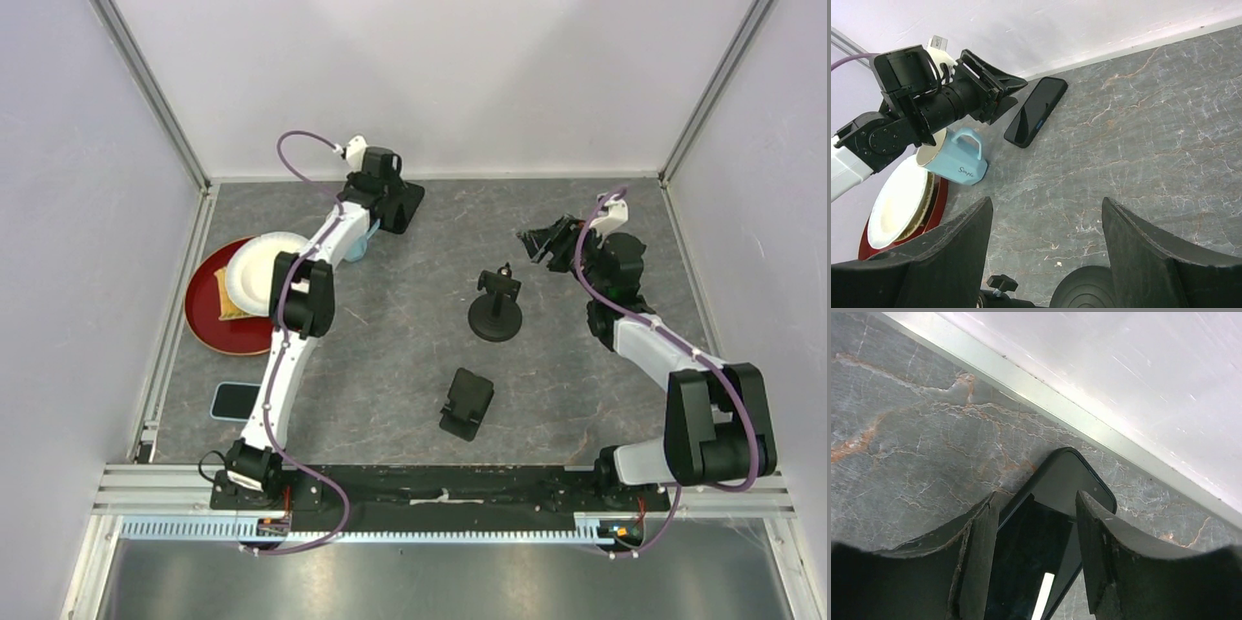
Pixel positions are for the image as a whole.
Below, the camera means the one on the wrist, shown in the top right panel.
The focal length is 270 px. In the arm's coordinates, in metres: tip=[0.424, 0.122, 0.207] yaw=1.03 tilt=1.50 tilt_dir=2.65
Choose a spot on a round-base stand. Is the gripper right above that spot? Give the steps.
Round-base stand: at (1087, 307)
Spot straight below the gripper: (1150, 274)
Offset right in the picture ≈ -0.068 m
Offset up in the picture ≈ -0.027 m
Picture right, in the arm's axes = (cos(yaw), sin(yaw)) = (cos(1.03), sin(1.03)) = (0.515, 0.857)
Picture up, in the arm's axes = (-sin(yaw), cos(yaw)) = (-0.857, 0.515)
Move = offset right · picture right + offset up · picture up = -0.068 · (0.515, 0.857) + (-0.027) · (-0.857, 0.515) = (-0.012, -0.072) m
Target = tip + move = (0.424, 0.122) + (-0.012, -0.072) = (0.412, 0.050) m
Distance to move = √((-0.012)² + (-0.072)²) = 0.073 m
Lined up (within 0.02 m)? 0.073 ≥ 0.02, so no
